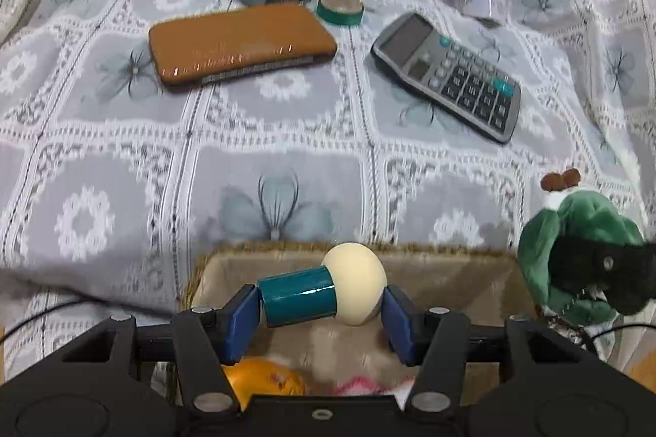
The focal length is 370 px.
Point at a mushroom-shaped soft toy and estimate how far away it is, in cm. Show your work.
Pixel: (325, 293)
Edge pixels: (267, 322), (383, 269)
Size in pixels = sqrt((383 - 267)**2 + (322 - 269)**2) = 128 px
Physical size ~ 4.8 cm
Depth = focal length * physical size / size in pixels = 370 * 4.8 / 128 = 13.9 cm
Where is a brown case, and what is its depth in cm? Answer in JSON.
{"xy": [241, 45], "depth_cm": 25.9}
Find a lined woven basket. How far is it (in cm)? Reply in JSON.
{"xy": [444, 276], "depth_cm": 23.2}
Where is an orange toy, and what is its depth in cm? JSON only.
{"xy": [266, 382], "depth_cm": 17.1}
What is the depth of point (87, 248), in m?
0.180
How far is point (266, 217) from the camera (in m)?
0.206
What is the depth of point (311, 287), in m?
0.130
